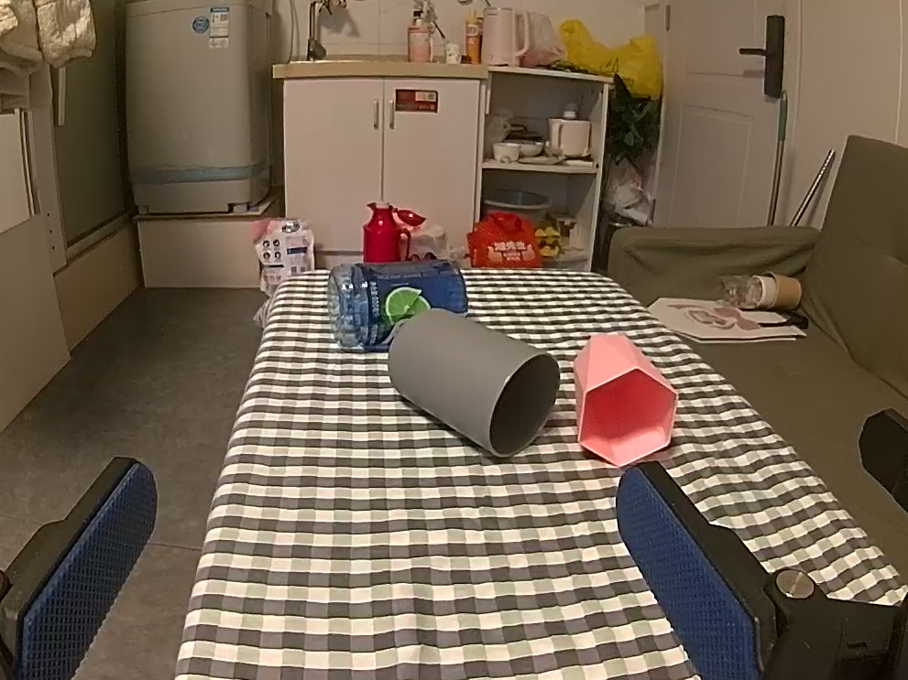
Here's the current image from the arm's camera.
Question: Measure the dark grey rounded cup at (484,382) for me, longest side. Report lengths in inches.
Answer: 4.6 inches

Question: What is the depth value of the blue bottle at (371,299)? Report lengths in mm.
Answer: 455 millimeters

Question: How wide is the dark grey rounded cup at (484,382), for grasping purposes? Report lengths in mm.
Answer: 68 millimeters

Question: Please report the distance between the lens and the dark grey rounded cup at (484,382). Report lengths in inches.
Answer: 12.9 inches

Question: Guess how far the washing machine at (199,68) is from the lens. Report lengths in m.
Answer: 1.733 meters

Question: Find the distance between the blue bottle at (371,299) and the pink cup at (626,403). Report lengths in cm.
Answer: 21.4 centimeters

